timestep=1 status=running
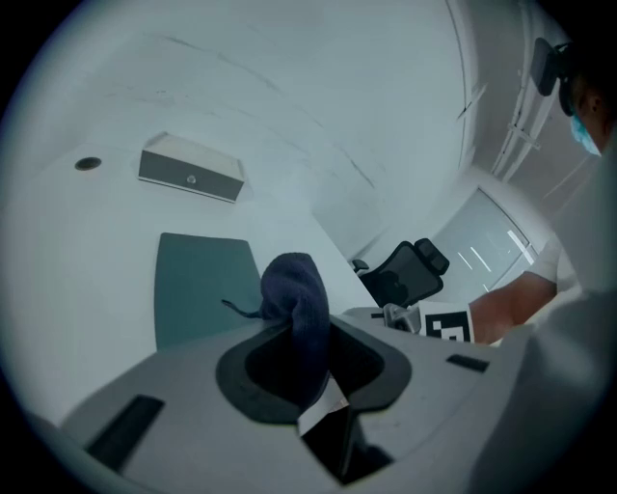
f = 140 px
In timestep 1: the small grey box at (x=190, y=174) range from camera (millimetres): 235
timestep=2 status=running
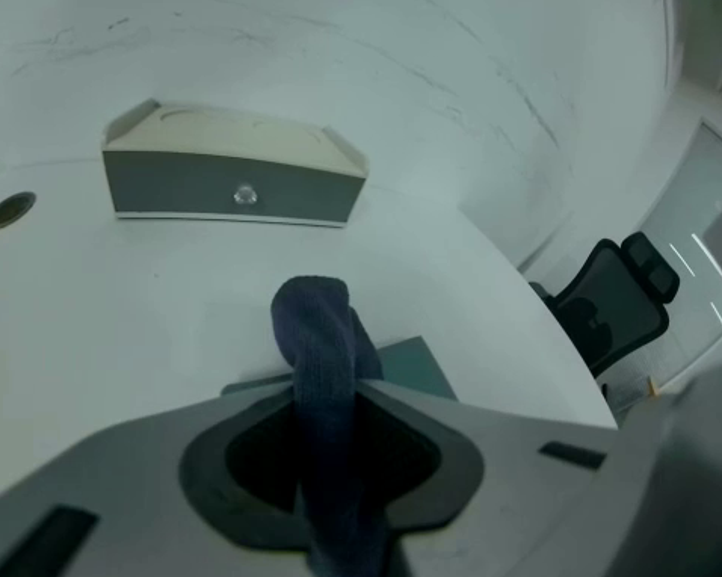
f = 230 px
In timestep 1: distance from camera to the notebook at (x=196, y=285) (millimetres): 152
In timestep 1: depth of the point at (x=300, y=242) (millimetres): 419
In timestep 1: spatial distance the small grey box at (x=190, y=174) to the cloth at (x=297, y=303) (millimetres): 339
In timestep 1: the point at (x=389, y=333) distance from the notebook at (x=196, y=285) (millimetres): 205
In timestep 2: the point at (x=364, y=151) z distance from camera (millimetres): 327
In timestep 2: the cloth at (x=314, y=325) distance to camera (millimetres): 92
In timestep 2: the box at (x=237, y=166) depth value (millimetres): 150
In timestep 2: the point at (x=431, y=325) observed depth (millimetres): 216
